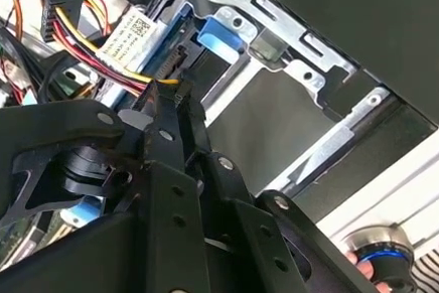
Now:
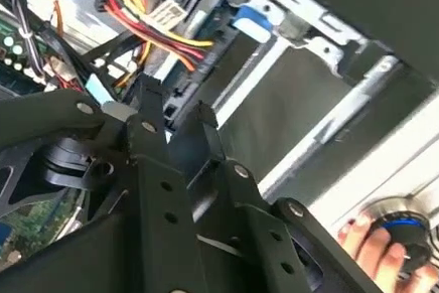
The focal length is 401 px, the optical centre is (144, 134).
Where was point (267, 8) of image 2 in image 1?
[238, 22]
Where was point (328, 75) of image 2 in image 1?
[309, 104]
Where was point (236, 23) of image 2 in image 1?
[201, 39]
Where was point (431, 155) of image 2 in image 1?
[419, 184]
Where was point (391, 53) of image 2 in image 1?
[381, 85]
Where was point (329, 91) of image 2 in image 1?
[310, 123]
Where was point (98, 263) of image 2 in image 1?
on the gripper
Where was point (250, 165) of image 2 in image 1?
hidden
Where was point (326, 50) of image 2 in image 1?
[307, 76]
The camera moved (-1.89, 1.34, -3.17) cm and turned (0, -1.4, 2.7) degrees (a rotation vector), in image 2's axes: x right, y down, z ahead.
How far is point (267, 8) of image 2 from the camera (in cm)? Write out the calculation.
Match in image 1: (238, 22)
Lens distortion: small
Without the rotation = (238, 22) rotated by (0, 1.4, -2.7) degrees = (243, 17)
Disparity in x = 243 − 267 = -24 px
Pixels from centre = 243 − 144 = 99 px
Depth = (focal length × move right − pixels from centre × move ahead) / disparity = (401 × (-1.89) − 99 × (-3.17)) / (-24) = (-757.89 − (-313.83)) / (-24) = -444.06 / (-24) = 18.5 cm
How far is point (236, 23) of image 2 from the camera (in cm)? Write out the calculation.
Match in image 1: (201, 39)
Lens distortion: small
Without the rotation = (201, 39) rotated by (0, 1.4, -2.7) degrees = (206, 36)
Disparity in x = 206 − 236 = -30 px
Pixels from centre = 206 − 144 = 62 px
Depth = (focal length × move right − pixels from centre × move ahead) / disparity = (401 × (-1.89) − 62 × (-3.17)) / (-30) = (-757.89 − (-196.54)) / (-30) = -561.35 / (-30) = 18.7 cm
